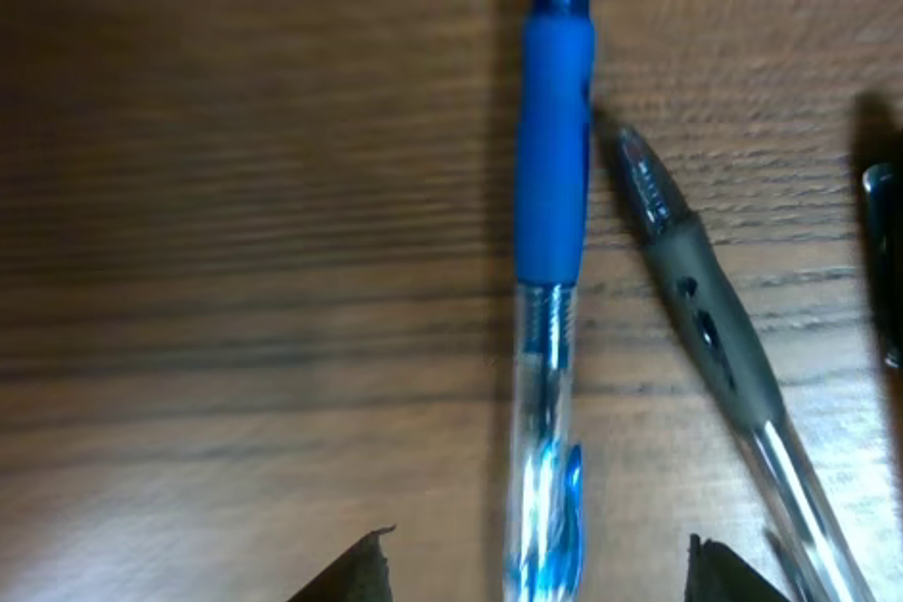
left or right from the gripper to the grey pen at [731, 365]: right
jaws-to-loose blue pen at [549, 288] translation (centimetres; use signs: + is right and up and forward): (+0, +4, +3)
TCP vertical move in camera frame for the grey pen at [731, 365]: up
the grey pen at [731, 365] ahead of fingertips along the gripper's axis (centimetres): 3
